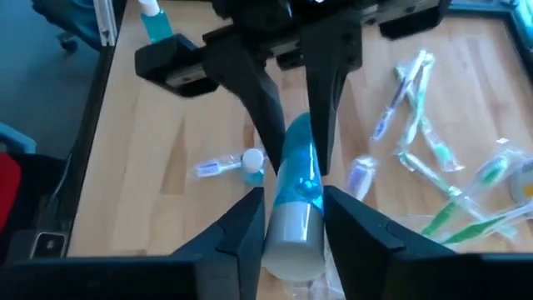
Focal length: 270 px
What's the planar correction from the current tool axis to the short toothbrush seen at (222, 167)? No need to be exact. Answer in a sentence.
To center the short toothbrush seen at (222, 167) on the tool axis, the gripper moves 3 inches to the left and 4 inches down.
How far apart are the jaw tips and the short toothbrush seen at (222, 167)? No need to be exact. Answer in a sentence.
The short toothbrush seen at (222, 167) is located 11 inches from the end effector's fingertips.
